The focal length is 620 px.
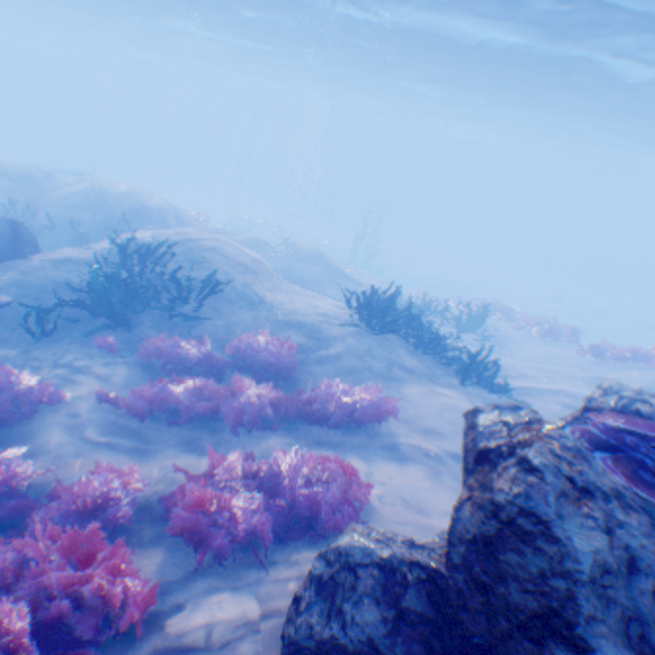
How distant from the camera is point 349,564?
15.8 ft

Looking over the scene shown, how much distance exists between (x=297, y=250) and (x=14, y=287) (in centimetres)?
1265

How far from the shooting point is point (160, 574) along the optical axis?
6143 millimetres

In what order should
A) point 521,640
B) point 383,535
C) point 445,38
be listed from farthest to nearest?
point 445,38
point 383,535
point 521,640

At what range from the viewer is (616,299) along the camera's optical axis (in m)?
68.0

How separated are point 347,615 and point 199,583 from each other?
1.92 metres

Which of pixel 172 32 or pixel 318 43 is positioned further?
pixel 172 32

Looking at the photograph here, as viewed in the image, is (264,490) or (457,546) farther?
(264,490)

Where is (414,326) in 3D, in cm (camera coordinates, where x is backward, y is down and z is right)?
(-1350, -6, 186)

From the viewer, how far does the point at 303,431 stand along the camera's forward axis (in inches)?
373

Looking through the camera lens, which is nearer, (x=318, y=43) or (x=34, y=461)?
(x=34, y=461)

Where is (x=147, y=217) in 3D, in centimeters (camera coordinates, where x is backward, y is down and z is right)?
(-2133, -388, -626)

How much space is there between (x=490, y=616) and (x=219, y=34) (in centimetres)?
4274

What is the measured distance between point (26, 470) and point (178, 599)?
3.06 m

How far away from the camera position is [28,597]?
5.15 m

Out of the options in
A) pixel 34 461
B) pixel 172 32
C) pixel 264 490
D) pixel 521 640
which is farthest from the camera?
pixel 172 32

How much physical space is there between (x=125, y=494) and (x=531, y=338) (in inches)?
750

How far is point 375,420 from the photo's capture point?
32.2 ft

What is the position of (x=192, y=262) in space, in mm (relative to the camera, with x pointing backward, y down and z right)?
(-13217, -1432, -2899)

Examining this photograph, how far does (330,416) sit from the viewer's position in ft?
31.7

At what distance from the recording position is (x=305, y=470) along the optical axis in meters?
7.46

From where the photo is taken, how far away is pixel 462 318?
71.3 feet

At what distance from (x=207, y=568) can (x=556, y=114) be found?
40715 millimetres
